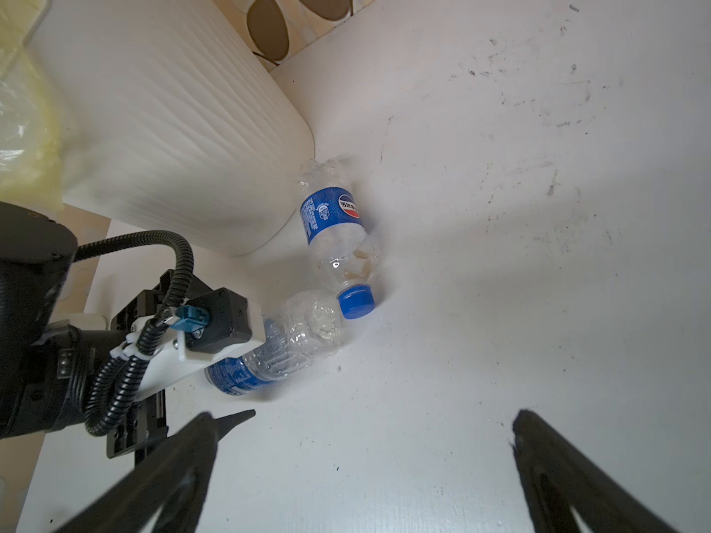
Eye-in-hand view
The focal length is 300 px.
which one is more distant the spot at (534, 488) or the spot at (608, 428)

spot at (608, 428)

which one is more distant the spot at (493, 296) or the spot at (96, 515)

spot at (493, 296)

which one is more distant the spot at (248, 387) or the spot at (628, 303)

spot at (248, 387)

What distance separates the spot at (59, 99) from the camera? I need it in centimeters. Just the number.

19.8

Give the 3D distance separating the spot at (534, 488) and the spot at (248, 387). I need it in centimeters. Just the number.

26.2

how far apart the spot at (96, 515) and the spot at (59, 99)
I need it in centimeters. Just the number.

24.5

